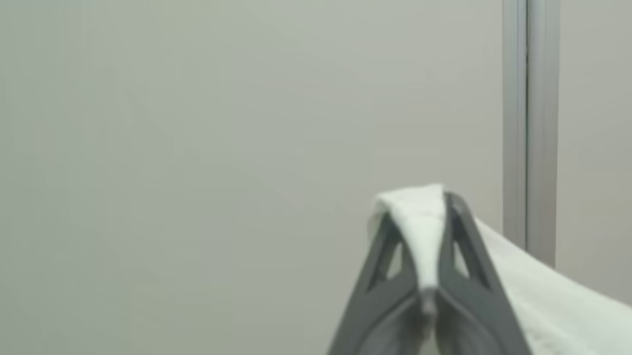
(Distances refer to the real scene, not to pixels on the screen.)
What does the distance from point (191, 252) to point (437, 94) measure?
33.3cm

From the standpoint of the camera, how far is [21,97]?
2.050ft

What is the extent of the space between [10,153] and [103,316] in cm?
19.8

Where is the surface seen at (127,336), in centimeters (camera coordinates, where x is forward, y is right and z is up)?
(64.7, -20.3, -17.6)

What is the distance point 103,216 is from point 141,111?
0.121m

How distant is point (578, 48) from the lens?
0.604 meters

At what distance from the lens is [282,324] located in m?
0.640

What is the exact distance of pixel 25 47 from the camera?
61.9cm

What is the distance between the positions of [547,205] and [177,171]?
0.437 metres

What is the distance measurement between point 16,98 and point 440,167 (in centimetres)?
45.9

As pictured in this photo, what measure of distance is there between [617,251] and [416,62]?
14.07 inches

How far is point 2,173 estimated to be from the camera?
63.3 centimetres

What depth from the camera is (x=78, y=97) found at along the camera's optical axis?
2.045ft

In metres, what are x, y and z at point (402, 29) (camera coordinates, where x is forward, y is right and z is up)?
(0.610, 0.102, 0.175)

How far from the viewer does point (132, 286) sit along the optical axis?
64.2cm

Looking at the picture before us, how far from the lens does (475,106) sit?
61.4cm

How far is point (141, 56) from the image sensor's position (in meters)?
0.618

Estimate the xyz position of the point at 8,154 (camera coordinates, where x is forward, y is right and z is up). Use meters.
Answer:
(0.631, -0.314, 0.025)
